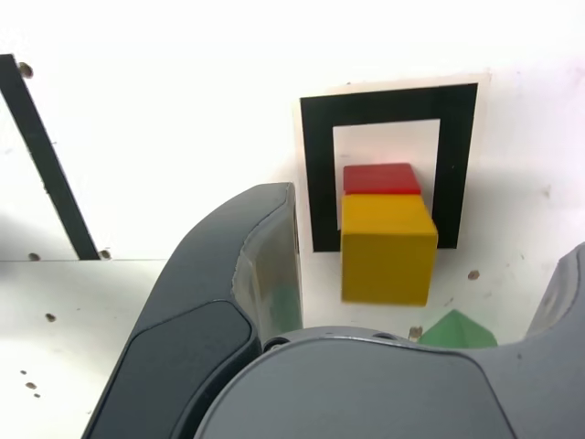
Estimate how far the green cube located at column 453, row 328 lies from the surface at column 227, row 63 in the physical scene.
A) 24cm B) 12cm C) 34cm D) 17cm
Answer:
A
what is distance of the surface at column 411, row 322 to the camera
A) 55cm B) 214cm C) 28cm D) 108cm
Answer:
C
Quick sanity check: the yellow cube located at column 388, row 249 more than 10cm out from the camera?
A) Yes B) No
Answer:
A
Depth to the green cube located at column 453, row 328, please.
A) 27cm B) 6cm C) 16cm D) 10cm
Answer:
A
Distance of the red cube located at column 380, row 177 from the lens?
A) 20cm B) 13cm
Answer:
A
Camera-to-surface at column 227, row 63 range?
A) 20cm B) 29cm C) 41cm D) 14cm
Answer:
A
Let me know the depth of the surface at column 154, row 103.
A) 71cm B) 22cm C) 129cm D) 40cm
Answer:
B
If I'm looking through this camera, how far away is the surface at column 113, row 194?
A) 25cm B) 16cm
Answer:
A
